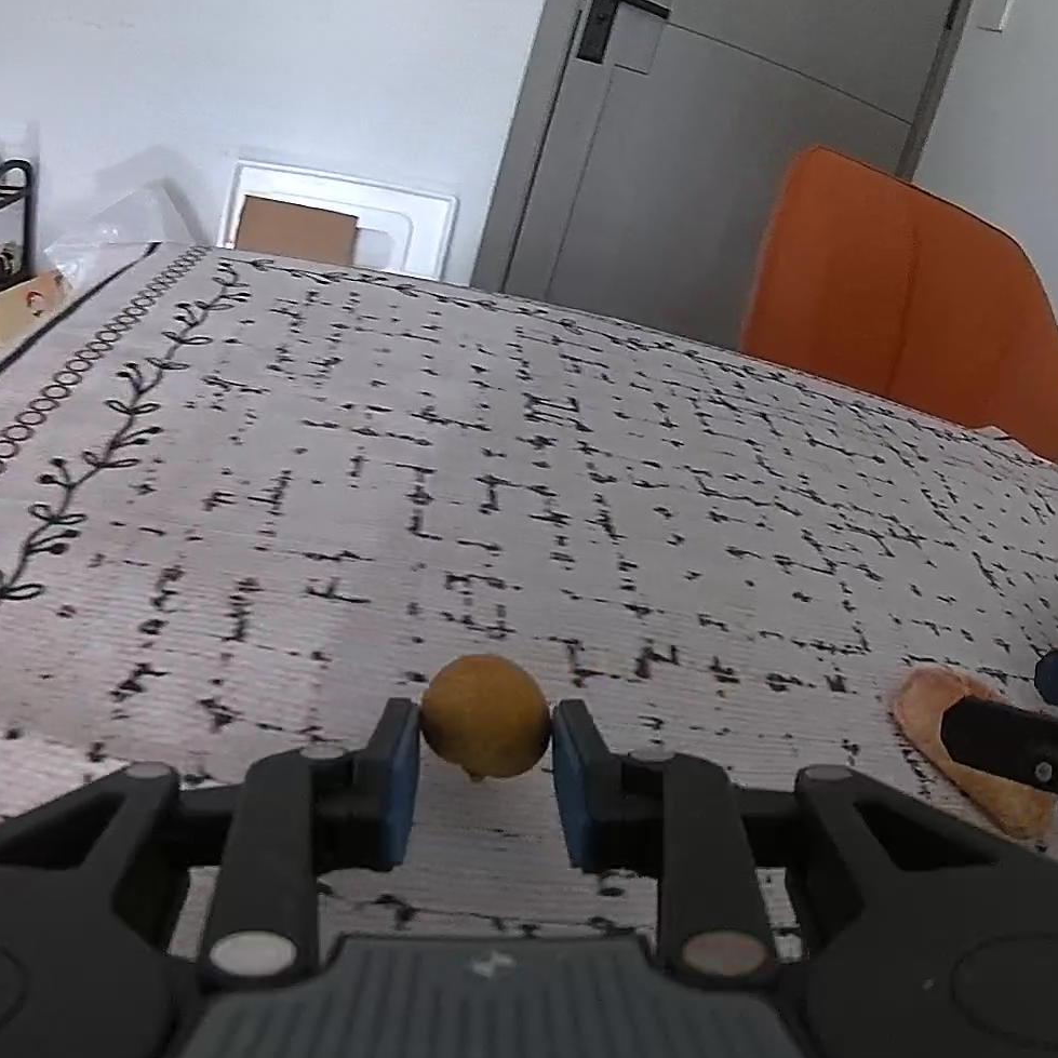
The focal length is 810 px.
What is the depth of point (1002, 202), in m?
1.21
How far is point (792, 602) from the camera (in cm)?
26.2
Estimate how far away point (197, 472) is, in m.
0.25
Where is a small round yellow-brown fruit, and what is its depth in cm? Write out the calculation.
Position in the image: (483, 711)
Edges: (457, 765), (520, 668)
Span in pixels = √((520 - 457)² + (765 - 668)²) = 116 px
Real span ≈ 2.1 cm
Depth = focal length × real span / span in pixels = 810 × 2.1 / 116 = 14.7 cm
